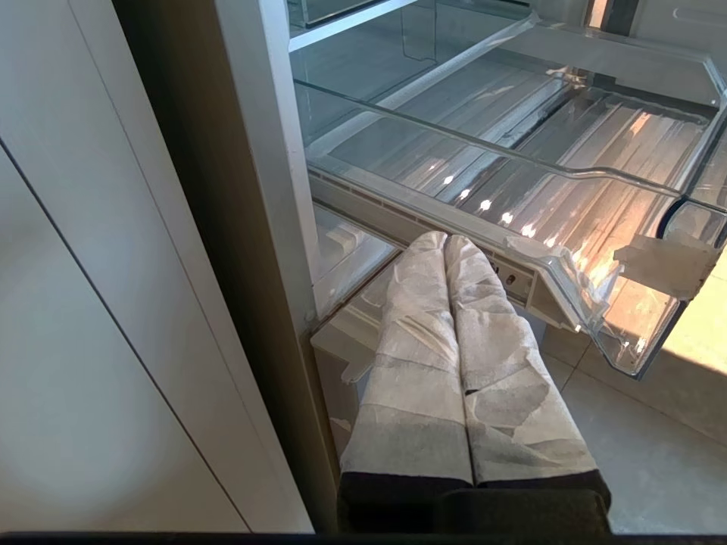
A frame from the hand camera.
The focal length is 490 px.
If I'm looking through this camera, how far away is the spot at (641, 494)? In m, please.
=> 1.074 m
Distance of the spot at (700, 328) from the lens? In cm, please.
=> 140.6 cm
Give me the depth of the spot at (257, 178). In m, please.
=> 0.311 m
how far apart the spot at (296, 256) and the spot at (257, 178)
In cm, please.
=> 8.3 cm
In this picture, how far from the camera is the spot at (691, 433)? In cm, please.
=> 117.2 cm
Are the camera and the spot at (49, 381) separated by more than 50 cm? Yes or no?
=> no
